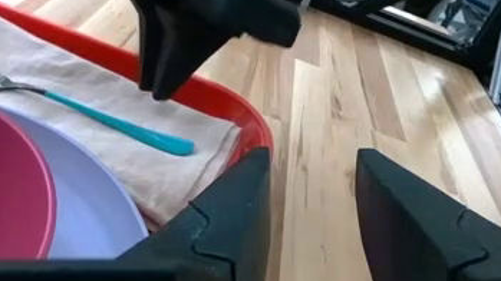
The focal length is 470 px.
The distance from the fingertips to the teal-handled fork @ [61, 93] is two hundred ninety-eight millimetres.
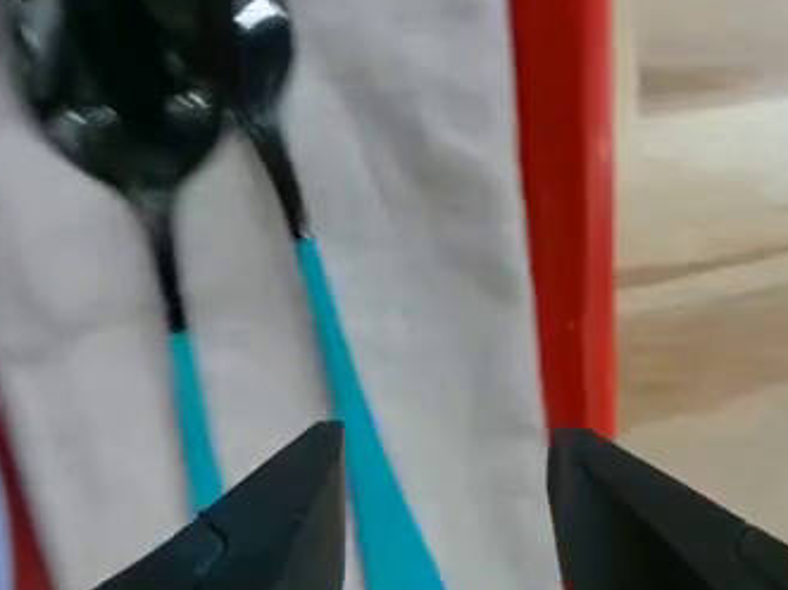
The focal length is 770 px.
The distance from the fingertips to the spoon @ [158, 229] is eighty-eight millimetres.
